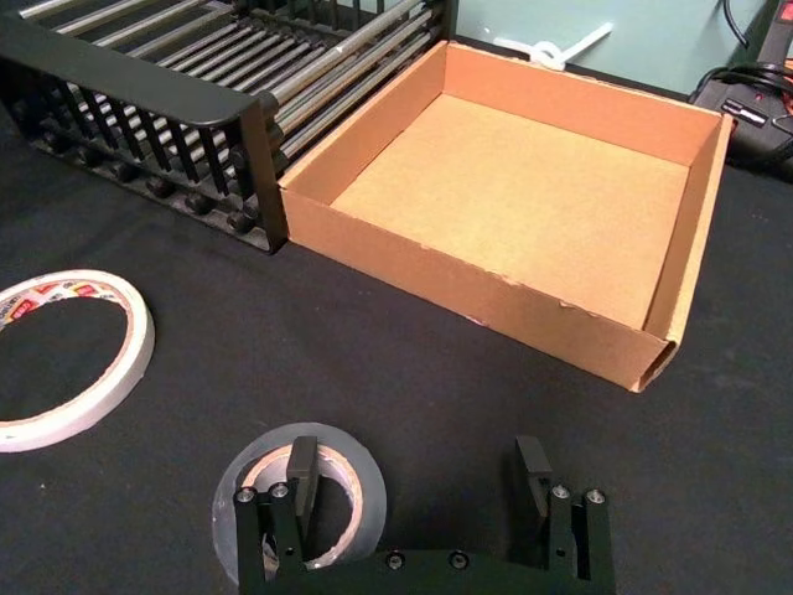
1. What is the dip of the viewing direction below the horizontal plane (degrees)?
50°.
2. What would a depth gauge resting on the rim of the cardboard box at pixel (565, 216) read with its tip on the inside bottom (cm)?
3.7 centimeters.
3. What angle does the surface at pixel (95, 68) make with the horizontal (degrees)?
2°.
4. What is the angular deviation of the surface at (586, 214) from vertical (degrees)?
90°.
